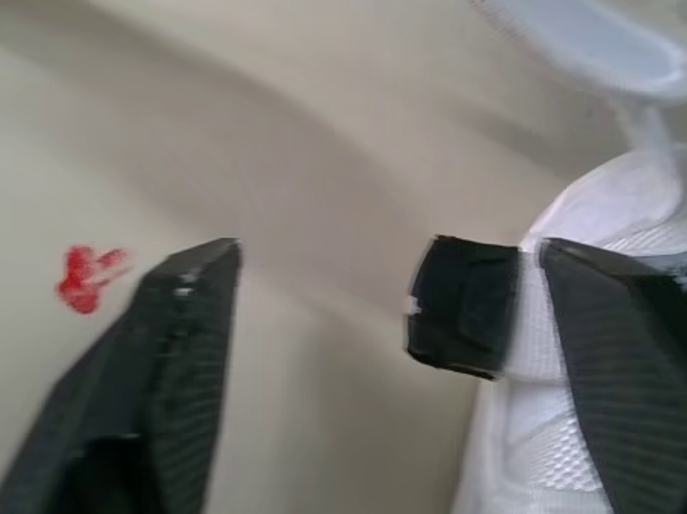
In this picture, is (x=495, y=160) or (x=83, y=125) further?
(x=495, y=160)

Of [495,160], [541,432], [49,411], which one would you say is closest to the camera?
[49,411]

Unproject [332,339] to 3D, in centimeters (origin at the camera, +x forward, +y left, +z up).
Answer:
(12.0, 0.2, -1.6)

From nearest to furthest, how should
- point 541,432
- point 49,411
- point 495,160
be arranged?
point 49,411, point 541,432, point 495,160

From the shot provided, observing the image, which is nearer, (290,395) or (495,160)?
(290,395)

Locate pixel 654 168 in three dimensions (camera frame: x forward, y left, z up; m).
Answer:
(0.125, -0.065, 0.019)

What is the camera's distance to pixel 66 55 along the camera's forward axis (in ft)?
0.431

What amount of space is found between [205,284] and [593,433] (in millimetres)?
59

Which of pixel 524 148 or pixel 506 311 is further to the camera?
pixel 524 148

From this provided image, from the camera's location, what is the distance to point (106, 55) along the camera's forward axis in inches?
5.36

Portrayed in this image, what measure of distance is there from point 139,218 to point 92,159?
0.056 ft

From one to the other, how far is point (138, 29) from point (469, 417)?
0.118m

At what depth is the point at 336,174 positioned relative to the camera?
148mm

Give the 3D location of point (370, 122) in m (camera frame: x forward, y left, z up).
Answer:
(0.164, -0.007, 0.037)

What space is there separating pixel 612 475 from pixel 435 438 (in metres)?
0.043

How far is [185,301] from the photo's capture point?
76 millimetres

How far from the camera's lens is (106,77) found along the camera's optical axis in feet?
0.436

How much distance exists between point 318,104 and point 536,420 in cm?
9.7

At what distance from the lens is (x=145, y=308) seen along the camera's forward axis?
0.074 meters

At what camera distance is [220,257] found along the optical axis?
9.9 centimetres

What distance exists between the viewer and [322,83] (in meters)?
0.164

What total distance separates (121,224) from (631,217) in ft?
0.328

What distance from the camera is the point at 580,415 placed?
0.095 meters
